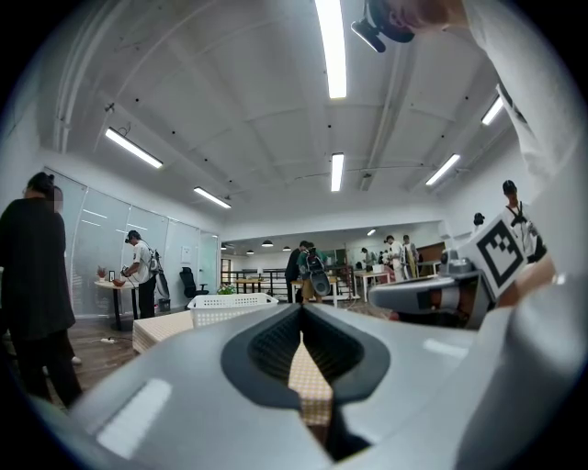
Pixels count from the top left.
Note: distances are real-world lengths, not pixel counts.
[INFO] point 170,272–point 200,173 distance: 2.6 m
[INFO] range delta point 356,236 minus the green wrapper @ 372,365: not in this picture
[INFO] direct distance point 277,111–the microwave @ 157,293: not in this picture
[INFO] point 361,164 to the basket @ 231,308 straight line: 3.9 m
